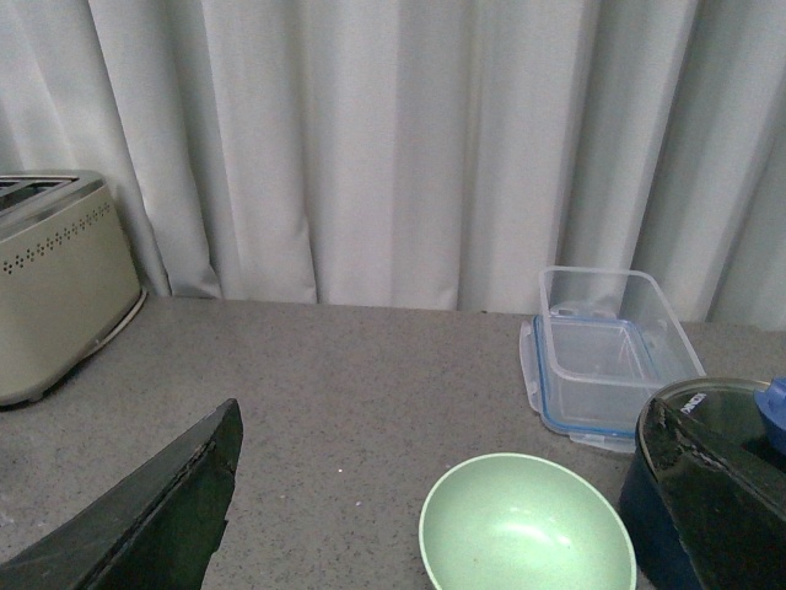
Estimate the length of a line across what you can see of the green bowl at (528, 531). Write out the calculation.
Real size: about 13.1 cm
Opposite edges: (419, 521), (622, 521)
Size in the image = 622 - 419 = 203 px
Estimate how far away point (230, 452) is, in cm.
9.3
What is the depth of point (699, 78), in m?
0.504
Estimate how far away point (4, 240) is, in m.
0.446
